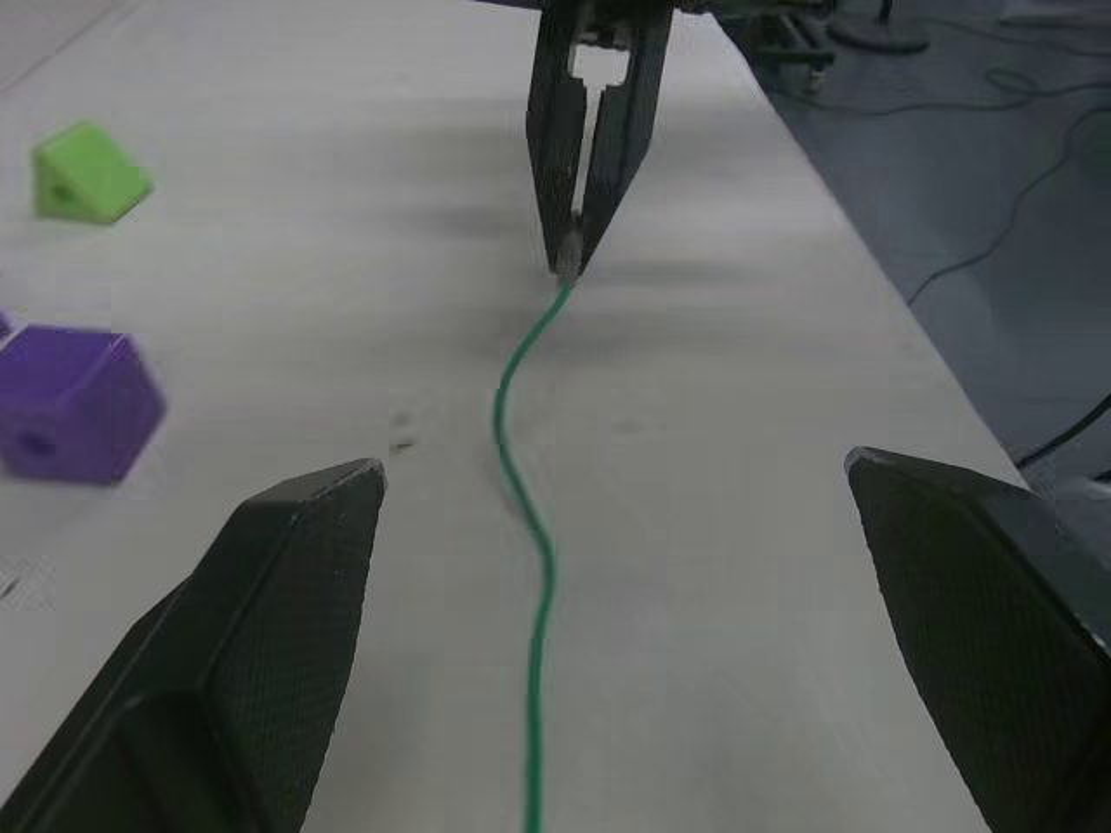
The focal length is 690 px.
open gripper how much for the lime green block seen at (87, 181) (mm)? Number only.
43

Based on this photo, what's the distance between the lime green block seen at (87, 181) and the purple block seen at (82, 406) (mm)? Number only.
150

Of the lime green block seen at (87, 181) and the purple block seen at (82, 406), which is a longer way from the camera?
lime green block

